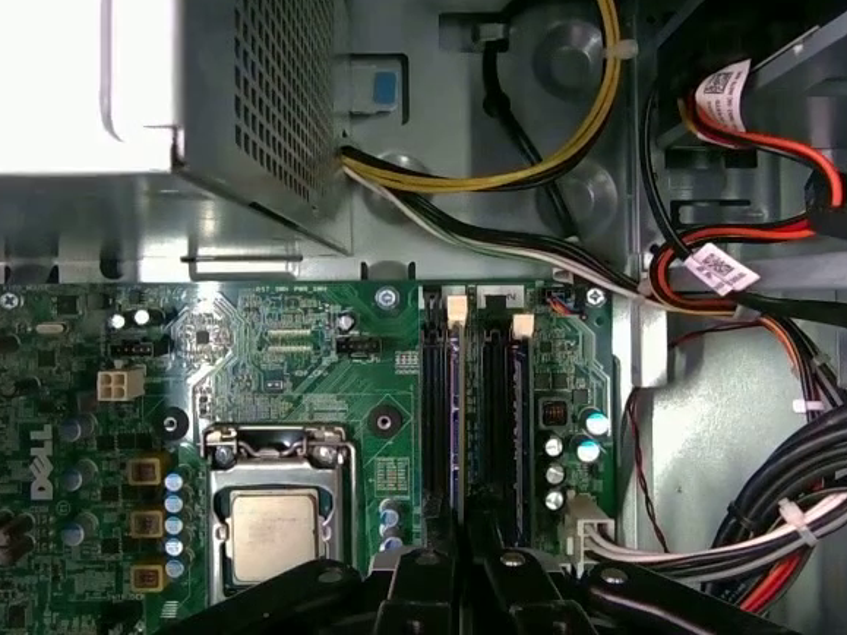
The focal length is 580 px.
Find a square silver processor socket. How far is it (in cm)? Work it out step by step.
Position in the image: (272, 524)
Endpoints: (228, 536), (319, 536)
Size in the image = 319 − 228 = 91 px
Real size ≈ 3.1 cm
Distance = focal length × real size ÷ size in the image = 580 × 3.1 ÷ 91 = 19.8 cm
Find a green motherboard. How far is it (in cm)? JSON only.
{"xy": [149, 430], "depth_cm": 20.2}
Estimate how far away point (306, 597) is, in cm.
9.1
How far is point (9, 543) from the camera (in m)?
0.200
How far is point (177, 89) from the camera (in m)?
0.062
